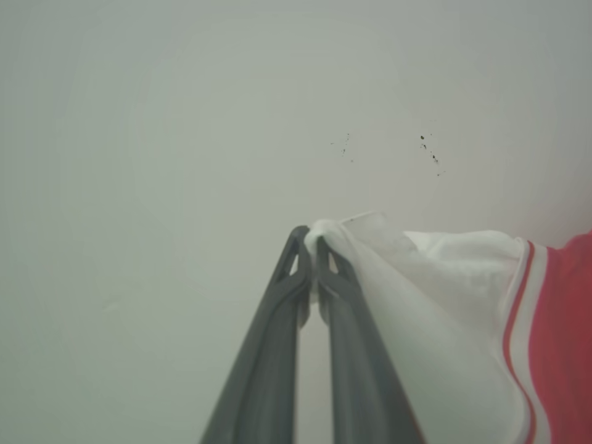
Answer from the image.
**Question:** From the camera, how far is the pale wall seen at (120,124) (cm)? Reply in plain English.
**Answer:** Around 33.1 cm.

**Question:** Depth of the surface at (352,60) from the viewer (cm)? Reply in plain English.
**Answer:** Somewhere near 31.4 cm.

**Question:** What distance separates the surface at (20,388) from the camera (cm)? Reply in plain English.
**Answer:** Roughly 33.7 cm from the viewpoint.

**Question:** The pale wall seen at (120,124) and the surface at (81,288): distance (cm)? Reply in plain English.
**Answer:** They're about 17.5 cm apart.

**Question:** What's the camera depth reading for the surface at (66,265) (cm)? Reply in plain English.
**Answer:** Looks like 33.2 cm.

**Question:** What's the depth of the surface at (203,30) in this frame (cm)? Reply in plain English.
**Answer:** It's about 32.6 cm away.

